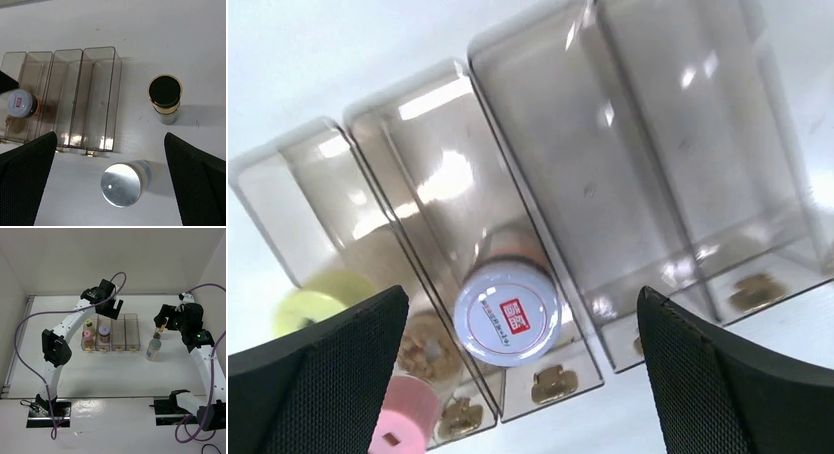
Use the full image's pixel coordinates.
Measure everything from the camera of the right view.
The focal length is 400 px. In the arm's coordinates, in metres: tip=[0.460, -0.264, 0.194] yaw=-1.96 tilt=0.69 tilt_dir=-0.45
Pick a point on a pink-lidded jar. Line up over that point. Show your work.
Pink-lidded jar: at (400, 435)
Going straight down, the gripper lands at: (519, 226)
Gap right in the picture ≈ -0.070 m
Gap up in the picture ≈ -0.108 m
Picture right, in the arm's axes = (cos(yaw), sin(yaw)) = (cos(-1.96), sin(-1.96)) = (-0.379, -0.925)
Picture up, in the arm's axes = (-sin(yaw), cos(yaw)) = (0.925, -0.379)
Move = gap right × picture right + gap up × picture up = -0.070 × (-0.379, -0.925) + (-0.108) × (0.925, -0.379) = (-0.073, 0.106) m
Target = tip + move = (0.460, -0.264) + (-0.073, 0.106) = (0.387, -0.158) m
Distance to move = √((-0.073)² + 0.106²) = 0.129 m
Already lined up (within 0.02 m)? 0.129 ≥ 0.02, so no
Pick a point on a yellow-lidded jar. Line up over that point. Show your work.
Yellow-lidded jar: at (311, 307)
Going straight down, the gripper lands at: (519, 226)
Gap right in the picture ≈ -0.111 m
Gap up in the picture ≈ -0.027 m
Picture right, in the arm's axes = (cos(yaw), sin(yaw)) = (cos(-1.96), sin(-1.96)) = (-0.379, -0.925)
Picture up, in the arm's axes = (-sin(yaw), cos(yaw)) = (0.925, -0.379)
Move = gap right × picture right + gap up × picture up = -0.111 × (-0.379, -0.925) + (-0.027) × (0.925, -0.379) = (0.017, 0.113) m
Target = tip + move = (0.460, -0.264) + (0.017, 0.113) = (0.477, -0.151) m
Distance to move = √(0.017² + 0.113²) = 0.114 m
Already lined up (within 0.02 m)? 0.114 ≥ 0.02, so no
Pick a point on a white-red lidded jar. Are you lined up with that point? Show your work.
White-red lidded jar: at (511, 320)
Going straight down, the gripper lands at: (519, 226)
Gap right in the picture ≈ -0.004 m
Gap up in the picture ≈ -0.040 m
Picture right, in the arm's axes = (cos(yaw), sin(yaw)) = (cos(-1.96), sin(-1.96)) = (-0.379, -0.925)
Picture up, in the arm's axes = (-sin(yaw), cos(yaw)) = (0.925, -0.379)
Move = gap right × picture right + gap up × picture up = -0.004 × (-0.379, -0.925) + (-0.040) × (0.925, -0.379) = (-0.035, 0.019) m
Target = tip + move = (0.460, -0.264) + (-0.035, 0.019) = (0.425, -0.245) m
Distance to move = √((-0.035)² + 0.019²) = 0.040 m
Lined up (within 0.02 m)? 0.040 ≥ 0.02, so no
